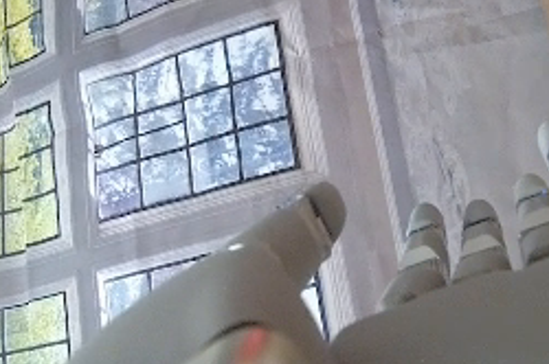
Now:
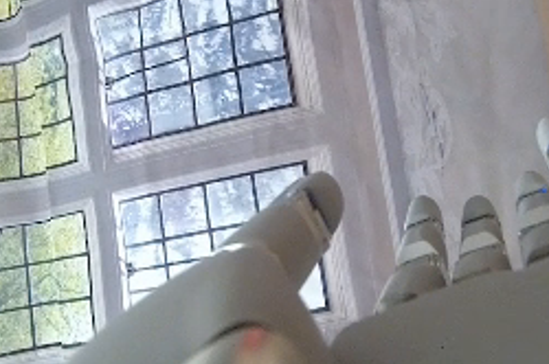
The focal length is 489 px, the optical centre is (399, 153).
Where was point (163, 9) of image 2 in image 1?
[160, 73]
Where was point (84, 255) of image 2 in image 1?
[64, 342]
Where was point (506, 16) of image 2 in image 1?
[523, 65]
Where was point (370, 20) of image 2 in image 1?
[377, 75]
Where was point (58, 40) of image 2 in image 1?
[45, 108]
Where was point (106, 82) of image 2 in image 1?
[95, 150]
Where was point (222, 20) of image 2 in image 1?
[222, 81]
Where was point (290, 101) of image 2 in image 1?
[293, 164]
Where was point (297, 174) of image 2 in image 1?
hidden
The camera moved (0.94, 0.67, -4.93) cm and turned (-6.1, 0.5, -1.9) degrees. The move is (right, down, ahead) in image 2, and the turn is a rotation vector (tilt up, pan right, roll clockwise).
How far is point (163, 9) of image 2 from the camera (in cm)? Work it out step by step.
Same point in image 1: (160, 73)
Lens distortion: small, but non-square pixels can throw off triangulation
Depth by eye ≈ 62.7 cm
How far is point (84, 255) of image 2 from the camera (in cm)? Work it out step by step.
Same point in image 1: (64, 342)
Lens distortion: small, but non-square pixels can throw off triangulation
Depth by eye ≈ 65.0 cm
